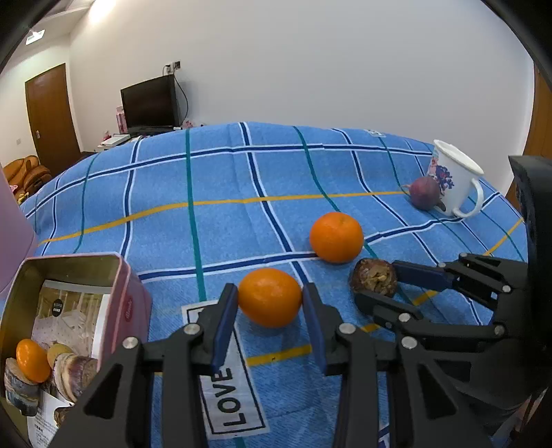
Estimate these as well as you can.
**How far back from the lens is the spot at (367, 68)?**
29.4 inches

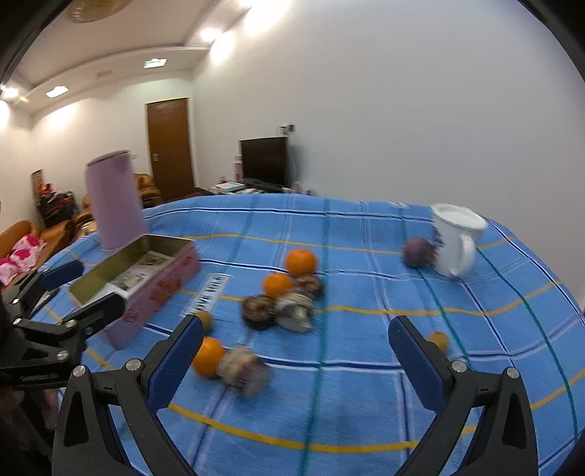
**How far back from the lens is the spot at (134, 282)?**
11.9 inches

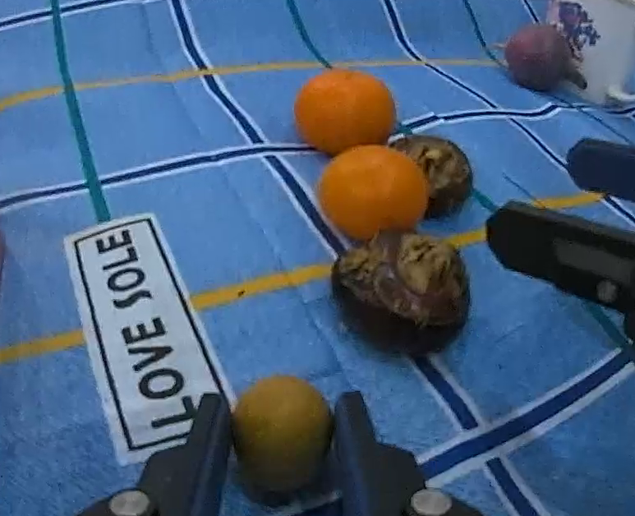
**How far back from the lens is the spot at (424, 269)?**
5.8 inches

